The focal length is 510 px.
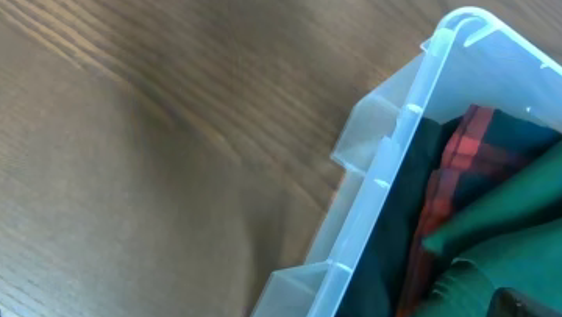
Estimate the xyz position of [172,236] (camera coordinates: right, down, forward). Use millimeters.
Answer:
(-81, 57, 370)

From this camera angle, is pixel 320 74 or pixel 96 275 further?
pixel 320 74

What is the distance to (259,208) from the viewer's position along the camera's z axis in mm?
400

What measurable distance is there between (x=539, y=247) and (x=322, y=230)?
0.154m

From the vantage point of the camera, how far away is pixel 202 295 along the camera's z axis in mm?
372

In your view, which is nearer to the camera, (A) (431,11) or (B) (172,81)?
(B) (172,81)

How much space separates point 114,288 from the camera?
34.9cm

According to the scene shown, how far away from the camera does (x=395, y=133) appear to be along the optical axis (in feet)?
1.011

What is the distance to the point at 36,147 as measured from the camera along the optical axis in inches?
13.51

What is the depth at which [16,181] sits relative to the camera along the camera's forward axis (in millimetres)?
335

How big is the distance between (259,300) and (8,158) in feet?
0.688

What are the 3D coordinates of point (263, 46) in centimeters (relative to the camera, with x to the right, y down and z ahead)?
(-1.6, -9.5, 42.5)

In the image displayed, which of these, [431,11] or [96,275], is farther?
[431,11]

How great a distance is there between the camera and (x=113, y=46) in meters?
0.376

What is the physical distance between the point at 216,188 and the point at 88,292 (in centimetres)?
11.9

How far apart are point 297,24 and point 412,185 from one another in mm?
166

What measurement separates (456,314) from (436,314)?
0.012 m

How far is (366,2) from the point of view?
47.3 centimetres

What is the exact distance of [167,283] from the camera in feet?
1.195

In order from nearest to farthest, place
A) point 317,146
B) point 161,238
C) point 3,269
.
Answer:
1. point 3,269
2. point 161,238
3. point 317,146

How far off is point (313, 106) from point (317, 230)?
10.3 centimetres

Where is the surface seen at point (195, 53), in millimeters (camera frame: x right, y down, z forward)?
(-69, -84, 400)

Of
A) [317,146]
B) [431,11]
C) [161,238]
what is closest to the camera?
[161,238]
